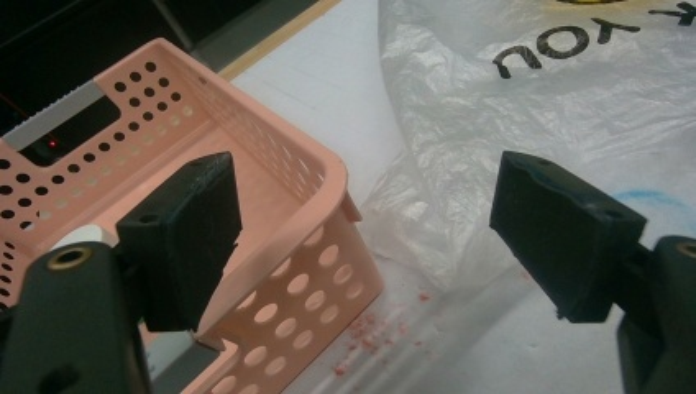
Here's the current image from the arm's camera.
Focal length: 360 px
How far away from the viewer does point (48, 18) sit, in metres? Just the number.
0.80
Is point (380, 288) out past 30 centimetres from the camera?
No.
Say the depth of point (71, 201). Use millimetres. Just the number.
310
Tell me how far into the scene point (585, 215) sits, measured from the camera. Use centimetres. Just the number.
7
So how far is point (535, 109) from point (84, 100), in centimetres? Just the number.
34
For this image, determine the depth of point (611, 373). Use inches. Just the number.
5
